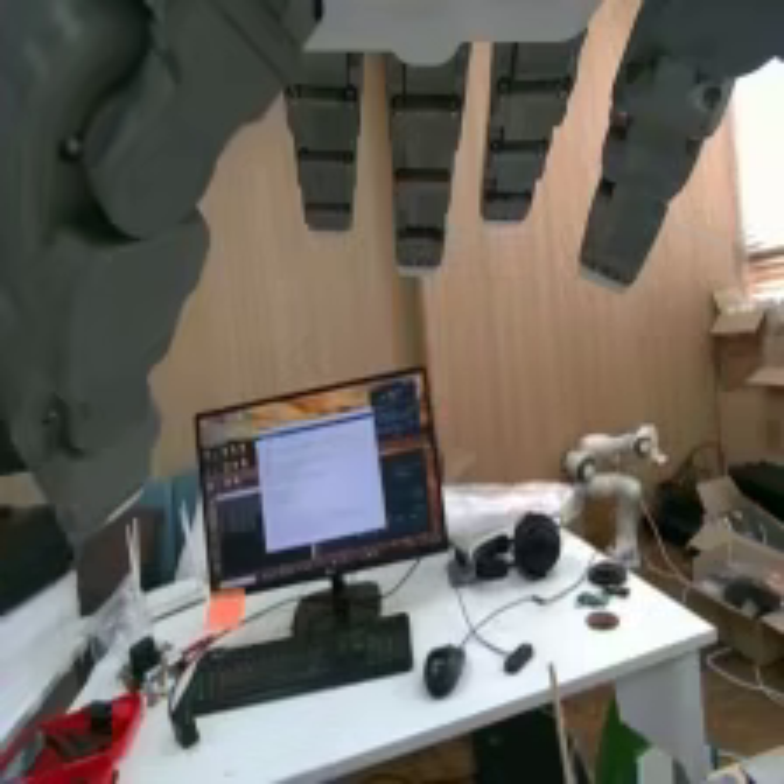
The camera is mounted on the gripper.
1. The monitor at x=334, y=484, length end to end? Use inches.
Roughly 20.6 in.
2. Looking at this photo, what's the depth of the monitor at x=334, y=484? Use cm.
Roughly 106.3 cm.
